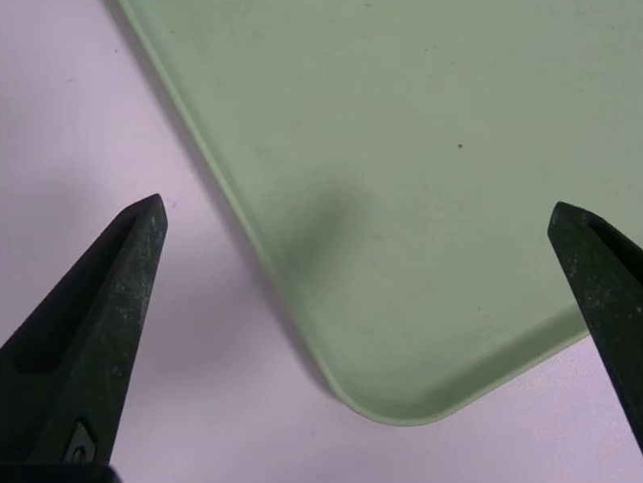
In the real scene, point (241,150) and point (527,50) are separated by 0.120 m, point to point.
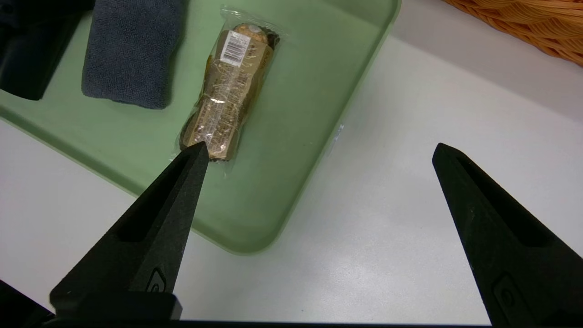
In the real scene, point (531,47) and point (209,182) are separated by 0.295 m, point to point.
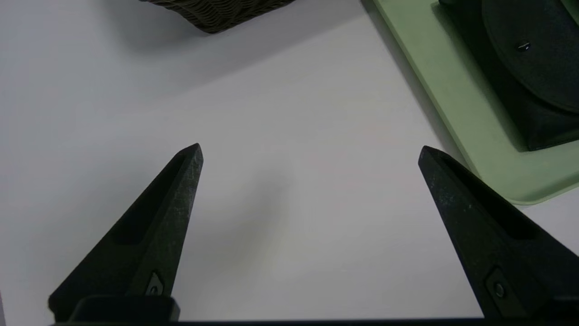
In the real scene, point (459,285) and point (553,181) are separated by 0.119 m, point to point.
